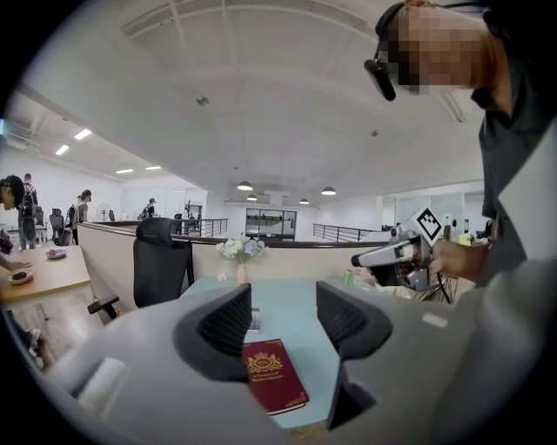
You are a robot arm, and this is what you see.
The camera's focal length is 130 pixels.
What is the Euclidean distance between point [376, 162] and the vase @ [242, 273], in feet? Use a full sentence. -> The estimated distance from the vase @ [242, 273] to point [376, 162] is 14.9 feet.
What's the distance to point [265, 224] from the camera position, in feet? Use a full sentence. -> Relative to the camera, point [265, 224] sits at a depth of 24.9 feet.
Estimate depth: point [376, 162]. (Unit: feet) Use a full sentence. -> By my estimate, point [376, 162] is 10.7 feet from the camera.
